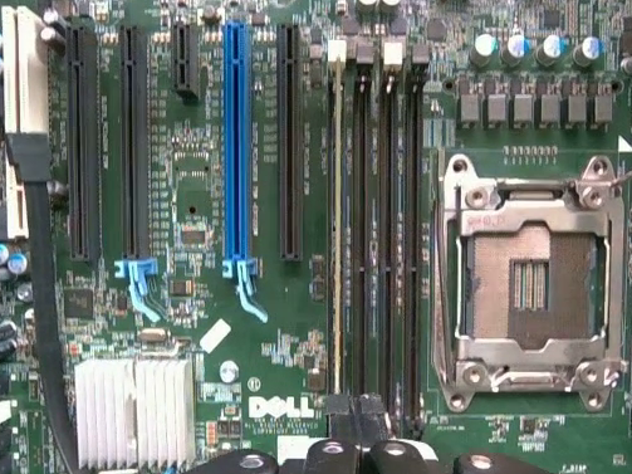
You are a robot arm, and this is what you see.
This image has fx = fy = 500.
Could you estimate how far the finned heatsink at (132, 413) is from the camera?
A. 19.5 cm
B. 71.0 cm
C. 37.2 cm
A
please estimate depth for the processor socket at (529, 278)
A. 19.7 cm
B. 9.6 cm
A
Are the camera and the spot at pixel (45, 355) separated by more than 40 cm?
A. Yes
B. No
B
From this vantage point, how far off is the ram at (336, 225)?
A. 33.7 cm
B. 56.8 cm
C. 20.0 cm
C
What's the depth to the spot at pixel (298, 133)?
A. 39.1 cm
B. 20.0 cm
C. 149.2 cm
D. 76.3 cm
B
